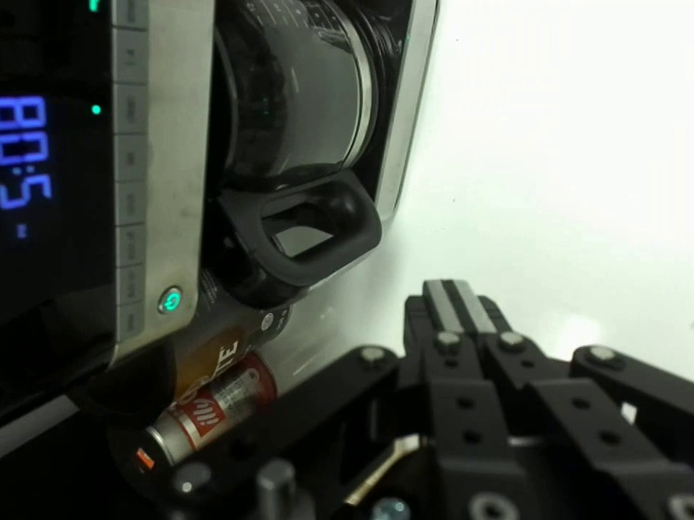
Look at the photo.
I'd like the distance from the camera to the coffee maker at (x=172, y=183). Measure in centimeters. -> 20.0 cm.
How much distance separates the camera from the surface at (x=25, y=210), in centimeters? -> 15.7 cm.
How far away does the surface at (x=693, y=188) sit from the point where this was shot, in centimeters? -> 33.6 cm.
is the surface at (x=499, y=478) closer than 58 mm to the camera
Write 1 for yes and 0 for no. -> 0
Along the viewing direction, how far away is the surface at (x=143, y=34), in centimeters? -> 16.8 cm.
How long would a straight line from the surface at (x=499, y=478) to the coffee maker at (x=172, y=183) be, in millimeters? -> 163 mm.
